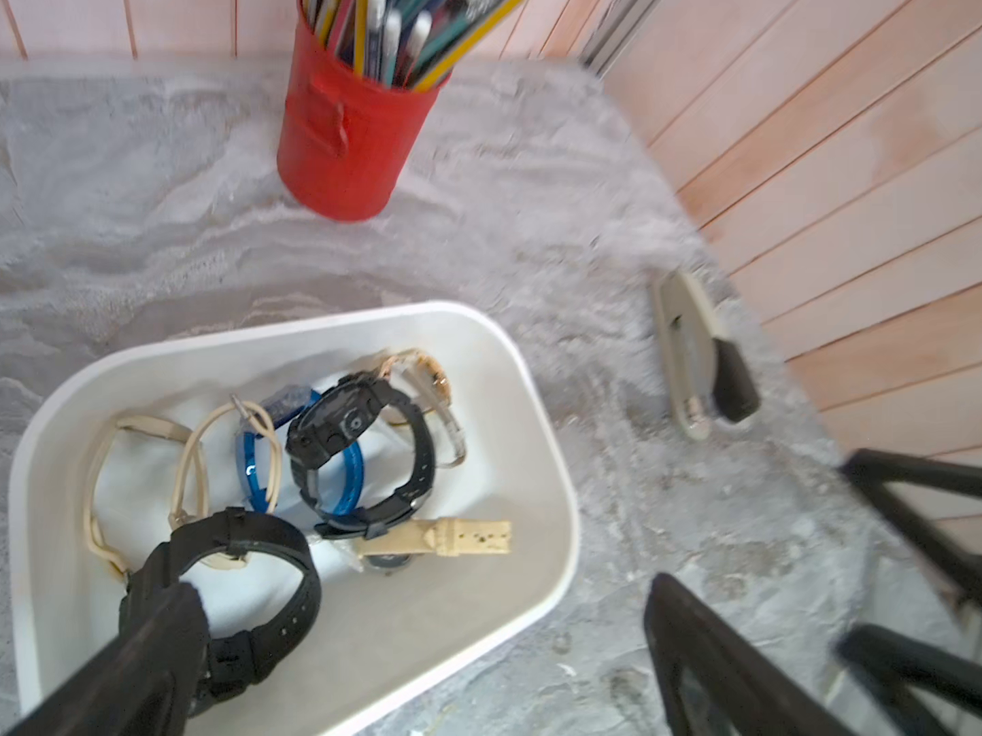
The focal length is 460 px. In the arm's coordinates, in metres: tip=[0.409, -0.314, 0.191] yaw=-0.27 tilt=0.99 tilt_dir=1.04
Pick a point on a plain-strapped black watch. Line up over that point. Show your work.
Plain-strapped black watch: at (243, 658)
Going straight down, the gripper lands at: (313, 592)
Gap right in the picture ≈ -0.025 m
Gap up in the picture ≈ -0.026 m
Picture right, in the arm's axes = (cos(yaw), sin(yaw)) = (cos(-0.27), sin(-0.27)) = (0.964, -0.267)
Picture up, in the arm's axes = (-sin(yaw), cos(yaw)) = (0.267, 0.964)
Move = gap right × picture right + gap up × picture up = -0.025 × (0.964, -0.267) + (-0.026) × (0.267, 0.964) = (-0.031, -0.018) m
Goal = tip + move = (0.409, -0.314) + (-0.031, -0.018) = (0.378, -0.332) m
Length of the move = √((-0.031)² + (-0.018)²) = 0.036 m
Lined up to begin with (within 0.02 m)? 0.036 ≥ 0.02, so no
